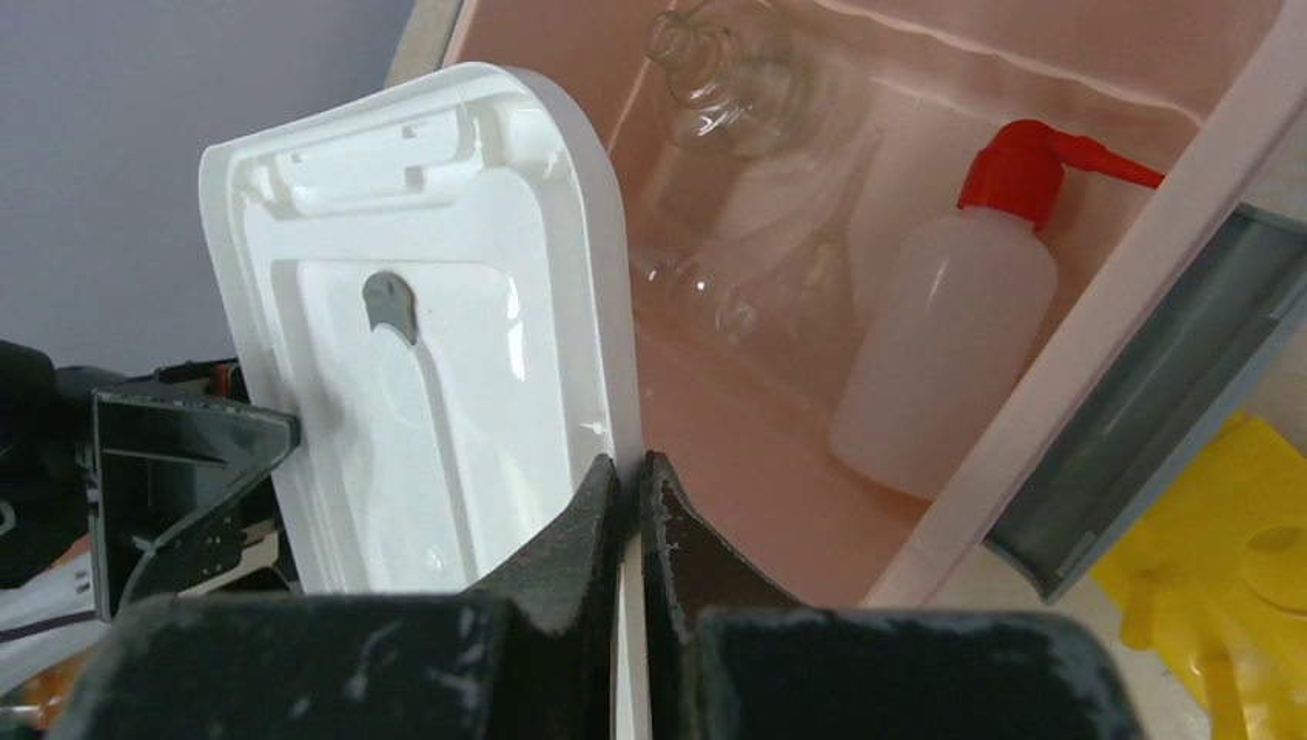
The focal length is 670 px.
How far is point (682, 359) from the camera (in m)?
0.396
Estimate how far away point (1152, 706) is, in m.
0.253
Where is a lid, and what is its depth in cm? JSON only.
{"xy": [449, 341], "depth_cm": 18.5}
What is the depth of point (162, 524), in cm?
27.0
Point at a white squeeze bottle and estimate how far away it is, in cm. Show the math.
Pixel: (942, 355)
Endpoints: (852, 466), (1084, 137)
Size in the image = √((1084 − 852)² + (466 − 137)²) = 403 px
True size ≈ 14.8 cm
Depth = focal length × true size ÷ size in the image = 670 × 14.8 ÷ 403 = 24.6 cm
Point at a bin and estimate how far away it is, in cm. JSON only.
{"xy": [742, 447], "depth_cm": 36.8}
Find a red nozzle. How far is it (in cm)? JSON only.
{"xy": [1024, 162], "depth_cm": 24.7}
